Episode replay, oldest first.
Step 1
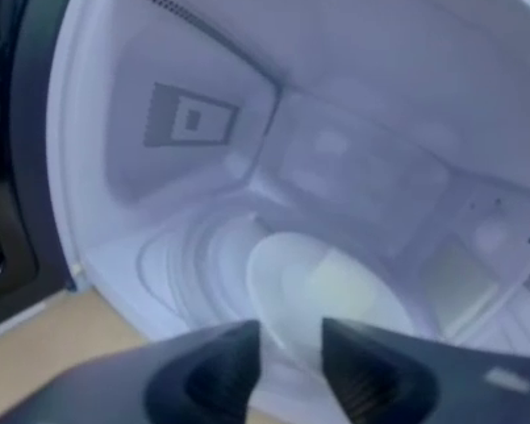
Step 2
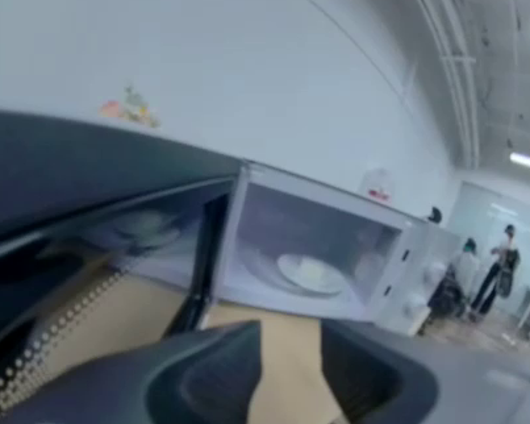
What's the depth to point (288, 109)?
around 1081 millimeters
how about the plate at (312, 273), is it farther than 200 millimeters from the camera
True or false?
true
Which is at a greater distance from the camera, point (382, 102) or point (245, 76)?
point (382, 102)
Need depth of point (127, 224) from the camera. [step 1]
around 139 millimeters
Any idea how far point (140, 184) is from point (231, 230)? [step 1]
around 94 millimeters
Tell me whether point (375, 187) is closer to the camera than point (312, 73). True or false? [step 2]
false
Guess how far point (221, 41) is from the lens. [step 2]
around 783 millimeters
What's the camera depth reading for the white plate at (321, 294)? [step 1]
around 141 millimeters
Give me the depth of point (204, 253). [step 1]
around 159 millimeters
